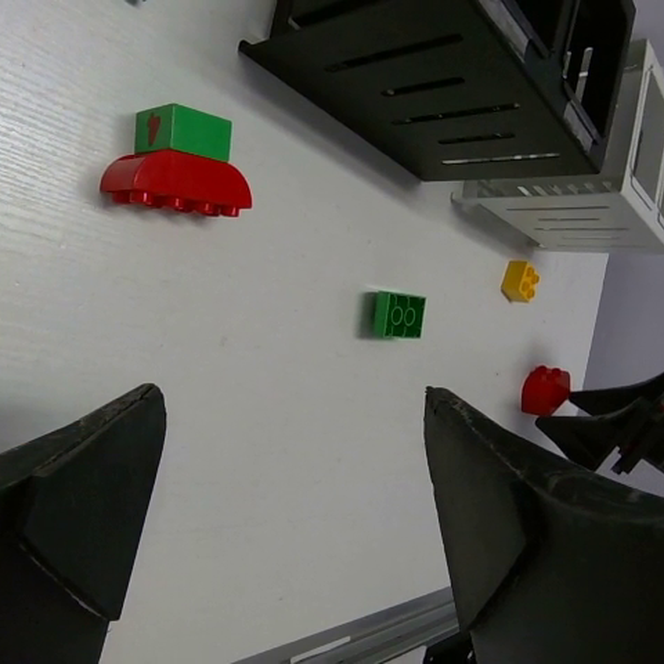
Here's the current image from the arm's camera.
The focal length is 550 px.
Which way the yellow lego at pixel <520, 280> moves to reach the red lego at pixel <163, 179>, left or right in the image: left.
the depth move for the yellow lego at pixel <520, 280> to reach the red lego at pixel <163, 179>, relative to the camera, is closer
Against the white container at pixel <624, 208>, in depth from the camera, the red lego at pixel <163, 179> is closer.
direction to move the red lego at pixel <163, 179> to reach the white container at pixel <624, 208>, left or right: right
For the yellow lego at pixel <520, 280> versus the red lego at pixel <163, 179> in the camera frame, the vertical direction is down.
